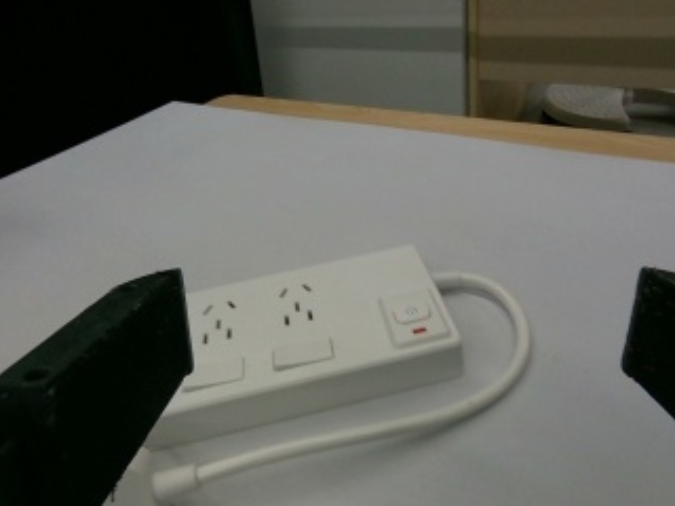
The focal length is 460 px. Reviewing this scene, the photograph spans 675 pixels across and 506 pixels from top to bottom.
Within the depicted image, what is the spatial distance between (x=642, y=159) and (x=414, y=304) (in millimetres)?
291

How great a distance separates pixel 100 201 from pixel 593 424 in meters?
0.459

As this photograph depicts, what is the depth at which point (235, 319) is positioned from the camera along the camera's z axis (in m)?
0.254

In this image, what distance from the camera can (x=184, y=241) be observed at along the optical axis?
0.375 meters

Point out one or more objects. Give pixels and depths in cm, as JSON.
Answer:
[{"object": "strip", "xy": [309, 338], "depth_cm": 23.3}]

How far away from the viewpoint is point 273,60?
174.2cm

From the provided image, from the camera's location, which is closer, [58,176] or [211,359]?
[211,359]

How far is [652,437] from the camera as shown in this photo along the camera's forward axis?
183mm

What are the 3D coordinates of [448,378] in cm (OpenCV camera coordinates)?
(5.5, 6.2, 22.5)

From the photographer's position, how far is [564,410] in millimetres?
201

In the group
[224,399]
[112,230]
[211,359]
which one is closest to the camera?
[224,399]

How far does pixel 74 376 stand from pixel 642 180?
391mm

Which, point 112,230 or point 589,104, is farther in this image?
point 589,104

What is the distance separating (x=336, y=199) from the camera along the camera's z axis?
1.283ft

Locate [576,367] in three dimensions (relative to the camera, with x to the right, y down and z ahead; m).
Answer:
(0.117, 0.056, 0.217)

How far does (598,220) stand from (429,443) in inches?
8.12

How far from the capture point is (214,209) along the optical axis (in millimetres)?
411

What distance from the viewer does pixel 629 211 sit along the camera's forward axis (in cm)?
30.8
